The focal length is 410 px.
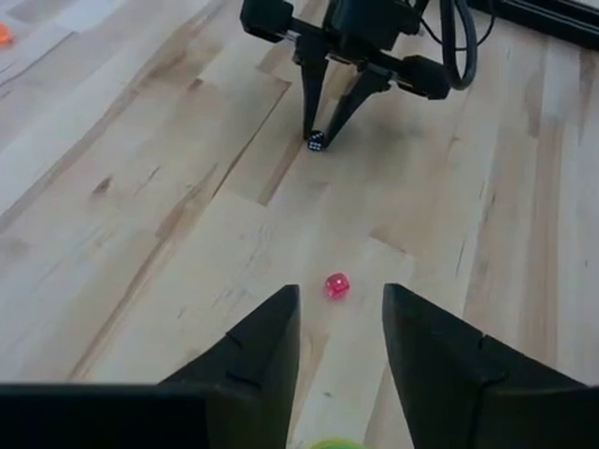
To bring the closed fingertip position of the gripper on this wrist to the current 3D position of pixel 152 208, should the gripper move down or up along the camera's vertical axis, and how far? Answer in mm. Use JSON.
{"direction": "up", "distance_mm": 32}

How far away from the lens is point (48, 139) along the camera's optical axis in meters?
0.350

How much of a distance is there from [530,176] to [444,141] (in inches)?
3.60

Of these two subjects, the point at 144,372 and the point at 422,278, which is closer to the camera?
the point at 144,372

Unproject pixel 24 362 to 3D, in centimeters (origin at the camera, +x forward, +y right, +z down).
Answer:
(25.6, -17.4, 8.7)

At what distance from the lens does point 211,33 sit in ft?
1.492

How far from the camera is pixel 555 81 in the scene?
488 millimetres

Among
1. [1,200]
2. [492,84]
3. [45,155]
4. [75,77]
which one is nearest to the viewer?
[1,200]

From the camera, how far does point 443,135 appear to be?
412 mm

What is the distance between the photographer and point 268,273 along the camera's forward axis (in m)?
0.308

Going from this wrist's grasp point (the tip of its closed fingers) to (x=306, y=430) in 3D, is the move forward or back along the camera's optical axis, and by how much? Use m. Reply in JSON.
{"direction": "forward", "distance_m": 0.145}

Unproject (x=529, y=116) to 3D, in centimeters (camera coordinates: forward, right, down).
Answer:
(44.6, 25.8, -12.1)

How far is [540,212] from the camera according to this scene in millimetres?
373

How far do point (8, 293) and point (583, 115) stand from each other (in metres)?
0.586

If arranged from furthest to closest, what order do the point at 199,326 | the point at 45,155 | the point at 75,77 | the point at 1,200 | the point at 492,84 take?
the point at 492,84
the point at 75,77
the point at 45,155
the point at 1,200
the point at 199,326

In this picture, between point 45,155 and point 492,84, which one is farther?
point 492,84

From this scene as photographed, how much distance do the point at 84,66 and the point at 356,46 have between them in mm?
269

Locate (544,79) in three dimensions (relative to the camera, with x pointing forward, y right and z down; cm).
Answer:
(48.7, 30.1, -17.8)

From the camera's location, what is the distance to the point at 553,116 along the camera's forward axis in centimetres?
45.1

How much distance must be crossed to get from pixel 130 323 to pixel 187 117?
0.199 meters

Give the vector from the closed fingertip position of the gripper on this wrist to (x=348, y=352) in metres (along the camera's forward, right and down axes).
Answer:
(0.174, 0.022, 0.070)

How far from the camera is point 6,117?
35.7 cm

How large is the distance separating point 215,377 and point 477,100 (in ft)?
1.548

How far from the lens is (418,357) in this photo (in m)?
0.081

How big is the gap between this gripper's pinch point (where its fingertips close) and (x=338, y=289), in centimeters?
19.0

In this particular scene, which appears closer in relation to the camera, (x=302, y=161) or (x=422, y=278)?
(x=422, y=278)

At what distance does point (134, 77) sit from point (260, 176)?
172mm
